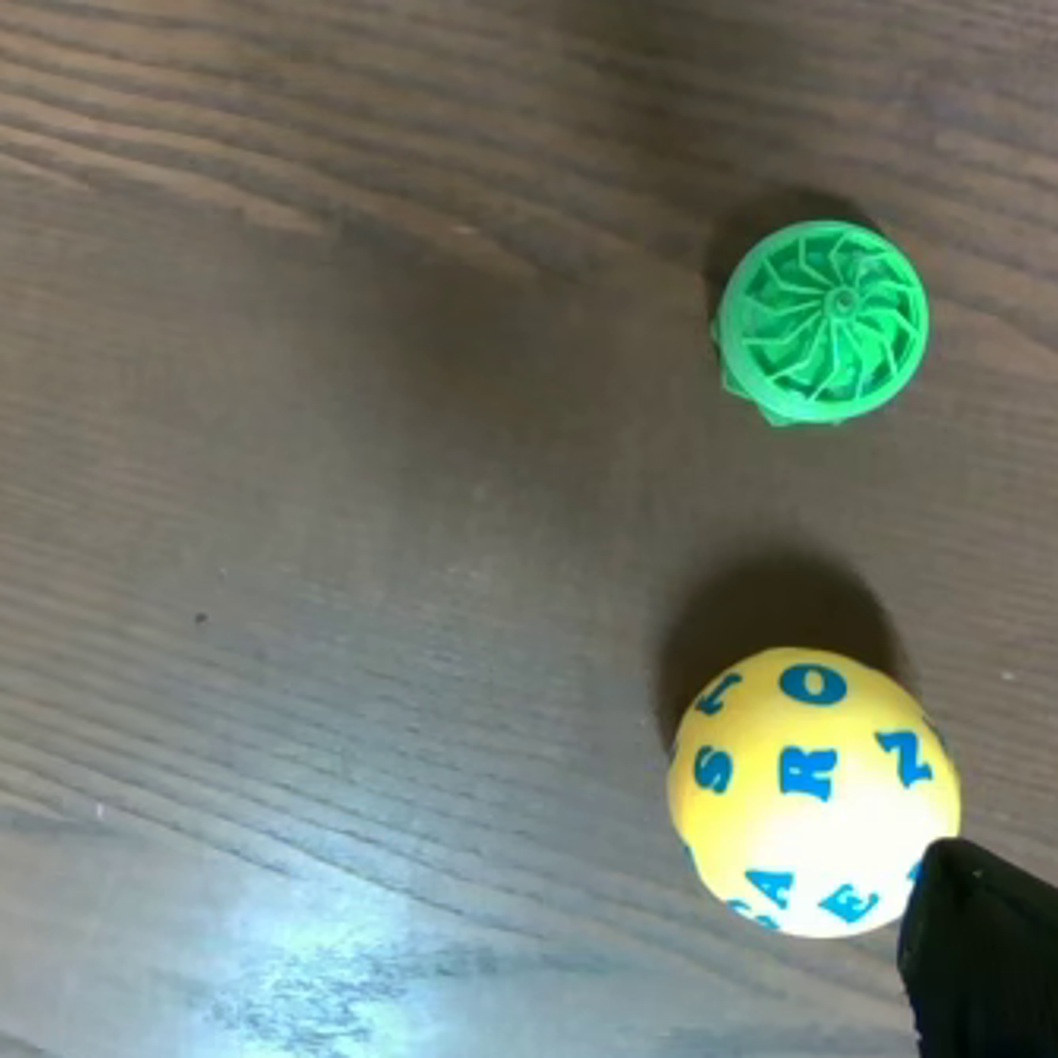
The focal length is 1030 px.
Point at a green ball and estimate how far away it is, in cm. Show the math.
Position in the image: (825, 317)
Edges: (715, 322), (930, 322)
Size in the image = 930 − 715 = 215 px
Actual size ≈ 5.3 cm
Distance from the camera = focal length × actual size / size in the image = 1030 × 5.3 / 215 = 25.4 cm
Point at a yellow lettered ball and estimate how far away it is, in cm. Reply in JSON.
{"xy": [810, 791], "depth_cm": 21.8}
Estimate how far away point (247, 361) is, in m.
0.30
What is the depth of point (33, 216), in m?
0.31
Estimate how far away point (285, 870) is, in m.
0.29
